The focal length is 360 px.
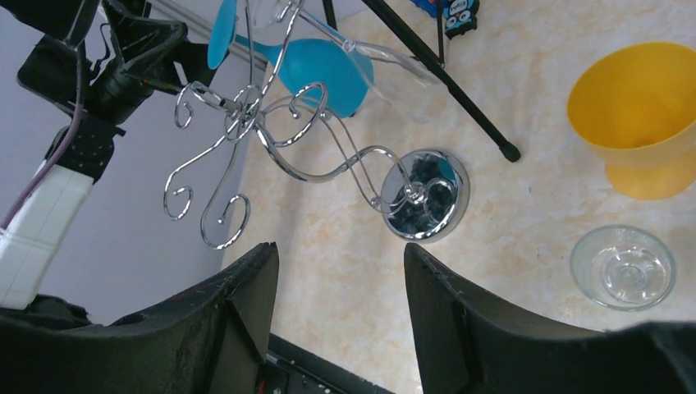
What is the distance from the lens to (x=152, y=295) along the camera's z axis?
851 mm

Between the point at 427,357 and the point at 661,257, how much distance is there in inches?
14.10

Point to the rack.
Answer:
[271, 123]

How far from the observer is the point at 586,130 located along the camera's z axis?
0.292 metres

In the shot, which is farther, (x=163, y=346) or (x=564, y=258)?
(x=564, y=258)

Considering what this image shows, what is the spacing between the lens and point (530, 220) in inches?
17.18

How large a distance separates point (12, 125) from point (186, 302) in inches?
33.68

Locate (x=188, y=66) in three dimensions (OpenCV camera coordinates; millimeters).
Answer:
(-205, -171, 452)

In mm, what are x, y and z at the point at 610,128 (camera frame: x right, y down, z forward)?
(237, -64, 318)

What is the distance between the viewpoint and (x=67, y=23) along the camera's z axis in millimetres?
280

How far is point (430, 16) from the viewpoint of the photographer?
627 mm

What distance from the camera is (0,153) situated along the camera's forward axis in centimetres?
65.9

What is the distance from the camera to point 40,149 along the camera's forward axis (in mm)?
699

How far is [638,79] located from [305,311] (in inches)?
22.97

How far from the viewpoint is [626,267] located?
0.357m

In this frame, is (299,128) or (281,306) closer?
(281,306)

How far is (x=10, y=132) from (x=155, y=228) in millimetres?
324

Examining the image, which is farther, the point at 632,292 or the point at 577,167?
the point at 577,167
